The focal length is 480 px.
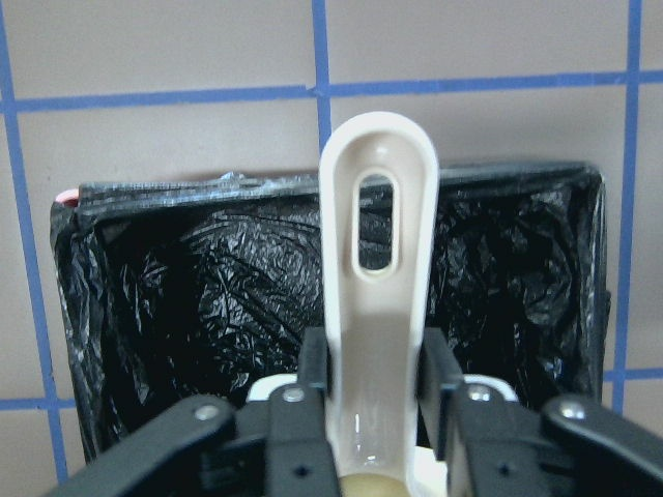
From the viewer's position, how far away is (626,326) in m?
0.390

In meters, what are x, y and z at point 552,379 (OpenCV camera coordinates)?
(0.156, 0.095, 0.345)

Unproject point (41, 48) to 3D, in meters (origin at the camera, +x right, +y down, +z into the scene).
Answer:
(-0.218, -0.148, 0.354)

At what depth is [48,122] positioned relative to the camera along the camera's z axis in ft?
1.193

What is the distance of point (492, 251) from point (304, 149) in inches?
6.39

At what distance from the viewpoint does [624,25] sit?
35.9cm

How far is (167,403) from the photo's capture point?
1.197 ft

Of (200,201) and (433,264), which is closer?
(200,201)

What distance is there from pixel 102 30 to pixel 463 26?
0.269 metres

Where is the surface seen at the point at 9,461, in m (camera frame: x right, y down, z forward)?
(-0.281, 0.184, 0.409)

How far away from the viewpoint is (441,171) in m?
0.329

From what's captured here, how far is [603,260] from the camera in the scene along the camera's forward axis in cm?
31.9

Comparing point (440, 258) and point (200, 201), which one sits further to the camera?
point (440, 258)

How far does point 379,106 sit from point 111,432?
0.301 metres

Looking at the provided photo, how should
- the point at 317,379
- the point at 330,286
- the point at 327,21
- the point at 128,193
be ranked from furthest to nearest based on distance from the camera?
the point at 327,21
the point at 128,193
the point at 330,286
the point at 317,379

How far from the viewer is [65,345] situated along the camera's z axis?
394 millimetres

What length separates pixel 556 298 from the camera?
336mm

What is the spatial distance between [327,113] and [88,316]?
0.222m

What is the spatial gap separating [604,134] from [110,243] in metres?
0.372

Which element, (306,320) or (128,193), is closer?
(128,193)

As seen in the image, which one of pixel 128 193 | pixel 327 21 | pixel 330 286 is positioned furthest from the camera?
pixel 327 21

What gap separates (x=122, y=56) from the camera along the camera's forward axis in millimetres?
357

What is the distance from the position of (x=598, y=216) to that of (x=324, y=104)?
0.685 feet
